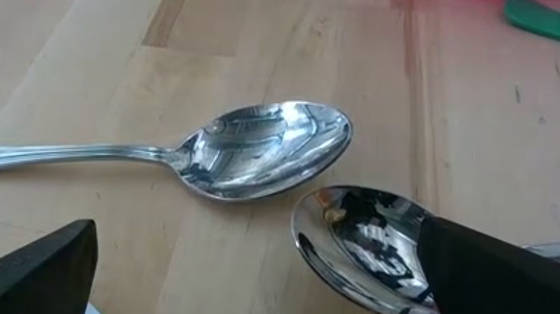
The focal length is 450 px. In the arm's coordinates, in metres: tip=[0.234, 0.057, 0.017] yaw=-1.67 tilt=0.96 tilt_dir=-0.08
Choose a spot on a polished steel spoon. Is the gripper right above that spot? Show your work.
Polished steel spoon: pixel (264, 147)
Spot straight below the gripper: (255, 290)
Error right in the image ≈ 0.005 m
Error up in the image ≈ 0.044 m
Image right, in the arm's axes = (cos(yaw), sin(yaw)) = (cos(-1.67), sin(-1.67)) = (-0.099, -0.995)
Image up, in the arm's axes = (-sin(yaw), cos(yaw)) = (0.995, -0.099)
Move = error right × image right + error up × image up = 0.005 × (-0.099, -0.995) + 0.044 × (0.995, -0.099) = (0.043, -0.009) m
Target = tip + move = (0.234, 0.057) + (0.043, -0.009) = (0.277, 0.048) m
Distance to move = √(0.043² + (-0.009)²) = 0.044 m
Lined up (within 0.02 m)? 0.044 ≥ 0.02, so no
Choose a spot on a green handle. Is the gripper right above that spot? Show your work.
Green handle: pixel (531, 16)
Spot straight below the gripper: (255, 290)
Error right in the image ≈ 0.132 m
Error up in the image ≈ 0.124 m
Image right, in the arm's axes = (cos(yaw), sin(yaw)) = (cos(-1.67), sin(-1.67)) = (-0.099, -0.995)
Image up, in the arm's axes = (-sin(yaw), cos(yaw)) = (0.995, -0.099)
Move = error right × image right + error up × image up = 0.132 × (-0.099, -0.995) + 0.124 × (0.995, -0.099) = (0.110, -0.144) m
Target = tip + move = (0.234, 0.057) + (0.110, -0.144) = (0.344, -0.087) m
Distance to move = √(0.110² + (-0.144)²) = 0.181 m
Lined up (within 0.02 m)? 0.181 ≥ 0.02, so no
